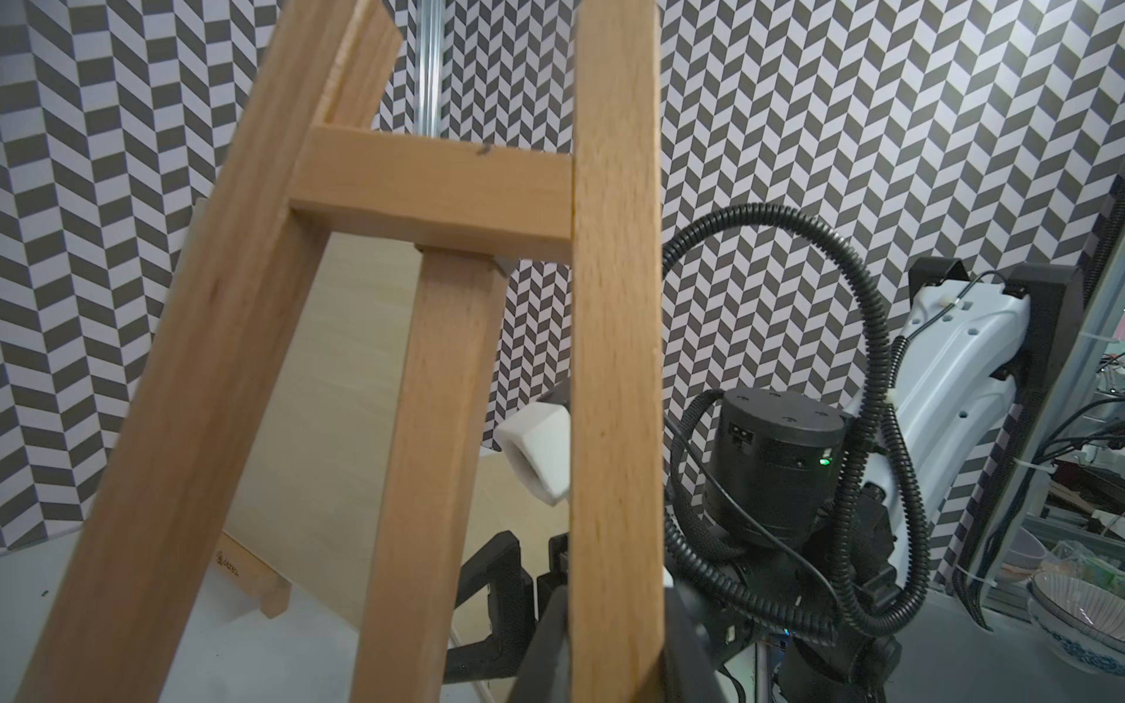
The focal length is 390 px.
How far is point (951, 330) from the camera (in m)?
0.296
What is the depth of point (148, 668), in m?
0.087
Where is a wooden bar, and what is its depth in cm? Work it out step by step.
Pixel: (615, 343)
Opposite edges: (572, 351), (660, 351)
Apparent span = 660 − 572 = 88 px
Actual span ≈ 1.9 cm
Distance from the camera = focal length × actual span ÷ apparent span = 390 × 1.9 ÷ 88 = 8.4 cm
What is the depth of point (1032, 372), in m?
0.307
